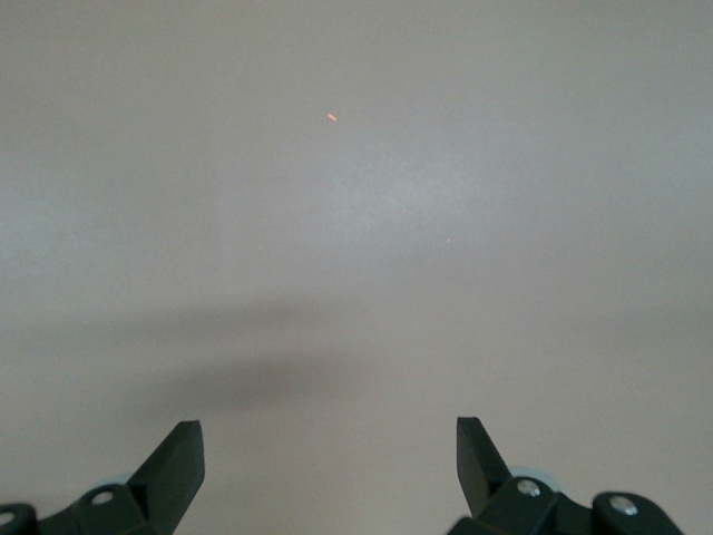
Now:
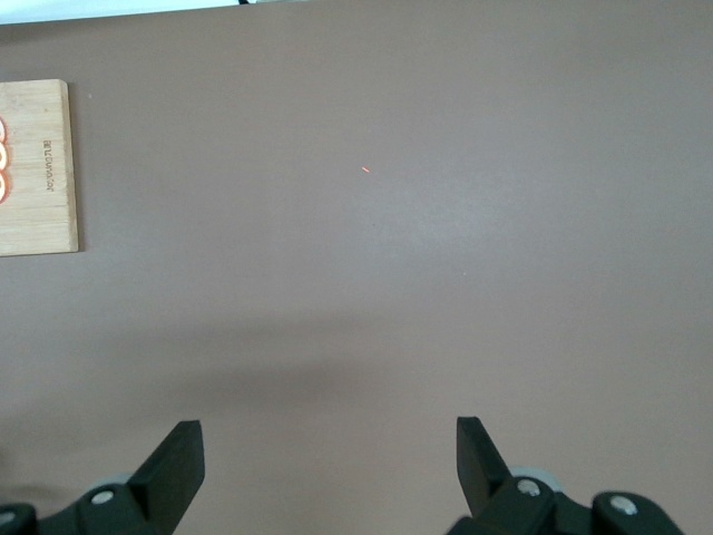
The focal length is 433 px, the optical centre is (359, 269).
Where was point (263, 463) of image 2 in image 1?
[215, 469]
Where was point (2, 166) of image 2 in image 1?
out of view
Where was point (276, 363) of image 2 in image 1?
[228, 351]
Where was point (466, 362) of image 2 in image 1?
[450, 342]
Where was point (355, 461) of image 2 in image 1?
[326, 461]
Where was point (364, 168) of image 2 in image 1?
[330, 115]
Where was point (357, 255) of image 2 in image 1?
[323, 220]
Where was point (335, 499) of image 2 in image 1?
[303, 506]
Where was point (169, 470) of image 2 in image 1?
on the gripper
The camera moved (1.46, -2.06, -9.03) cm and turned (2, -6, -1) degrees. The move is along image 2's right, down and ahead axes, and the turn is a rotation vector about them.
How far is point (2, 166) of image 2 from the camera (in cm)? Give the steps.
Match in image 1: out of view, so can't triangulate
Estimated depth ≈ 59.2 cm
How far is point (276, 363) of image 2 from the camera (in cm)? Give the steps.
Match in image 1: (228, 351)
Lens distortion: small
Corrected for the turn = (228, 351) rotated by (-2, 6, 1) degrees = (274, 363)
Disparity in x = 274 − 276 = -2 px, too small to triangulate
Estimated depth ≈ 59.8 cm
